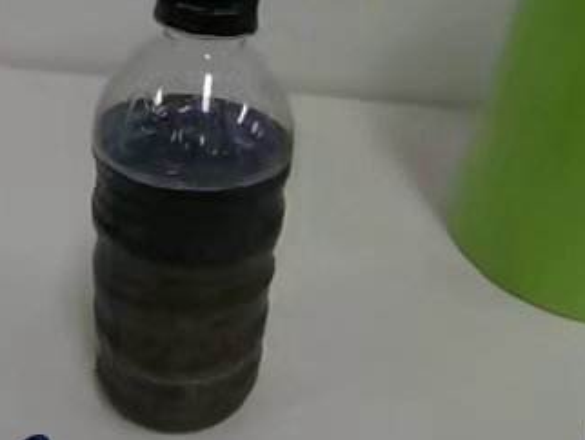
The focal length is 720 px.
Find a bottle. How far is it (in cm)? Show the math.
Location: (184, 208)
Edges: (95, 184), (284, 184)
Span in the image = 284 - 95 = 189 px
True span ≈ 6.5 cm
Depth = focal length * true span / span in the image = 720 * 6.5 / 189 = 24.8 cm
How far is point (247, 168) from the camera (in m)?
0.232
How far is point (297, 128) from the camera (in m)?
0.540
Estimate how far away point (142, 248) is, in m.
0.242
